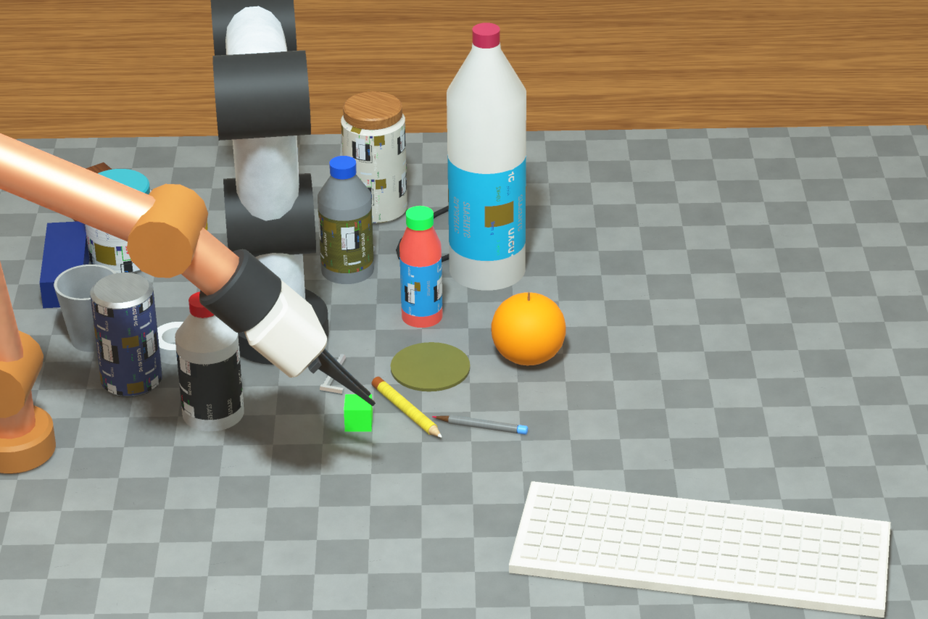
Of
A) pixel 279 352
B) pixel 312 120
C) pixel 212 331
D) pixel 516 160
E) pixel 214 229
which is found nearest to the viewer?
pixel 279 352

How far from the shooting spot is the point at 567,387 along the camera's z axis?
8.109ft

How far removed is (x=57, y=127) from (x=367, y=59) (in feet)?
2.125

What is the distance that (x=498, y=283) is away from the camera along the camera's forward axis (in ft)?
8.612

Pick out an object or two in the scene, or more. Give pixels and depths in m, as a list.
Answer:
- coaster [430,367]: 2.498 m
- pen [483,424]: 2.407 m

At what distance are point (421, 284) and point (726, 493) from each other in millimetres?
434

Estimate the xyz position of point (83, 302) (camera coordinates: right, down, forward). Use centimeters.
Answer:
(-41.1, -0.7, 248.6)

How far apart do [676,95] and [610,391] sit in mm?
2133

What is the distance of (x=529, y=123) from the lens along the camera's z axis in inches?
174.56

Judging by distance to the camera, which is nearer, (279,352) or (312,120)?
(279,352)

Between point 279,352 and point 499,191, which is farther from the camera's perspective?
point 499,191

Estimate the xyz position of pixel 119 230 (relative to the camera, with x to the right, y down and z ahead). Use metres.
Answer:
(-0.323, -0.074, 2.161)

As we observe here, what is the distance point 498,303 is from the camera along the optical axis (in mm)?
2606

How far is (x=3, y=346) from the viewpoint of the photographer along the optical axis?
90.08 inches

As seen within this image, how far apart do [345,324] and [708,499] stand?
0.492 meters

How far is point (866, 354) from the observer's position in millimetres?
2516

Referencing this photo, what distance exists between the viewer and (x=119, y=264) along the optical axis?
104.24 inches

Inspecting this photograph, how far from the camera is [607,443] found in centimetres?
239.0
